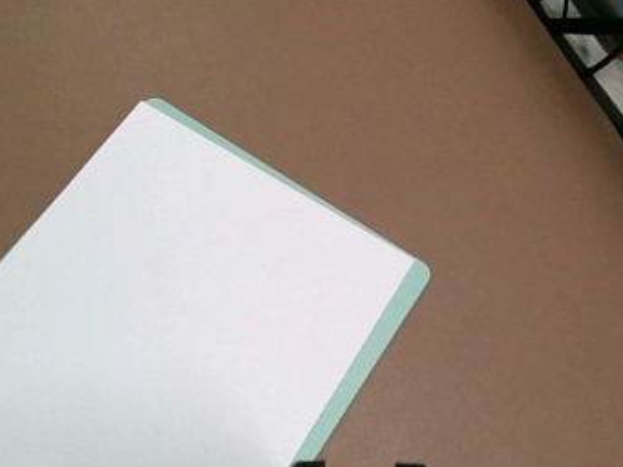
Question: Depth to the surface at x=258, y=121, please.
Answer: 48.9 cm

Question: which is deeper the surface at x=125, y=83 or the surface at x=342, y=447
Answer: The surface at x=125, y=83

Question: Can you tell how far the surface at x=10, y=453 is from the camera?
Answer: 40.9 cm

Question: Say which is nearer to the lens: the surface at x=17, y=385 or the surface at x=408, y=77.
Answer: The surface at x=17, y=385

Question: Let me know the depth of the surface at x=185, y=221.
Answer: 46.0 cm

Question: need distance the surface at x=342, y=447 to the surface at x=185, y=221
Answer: 17.1 cm

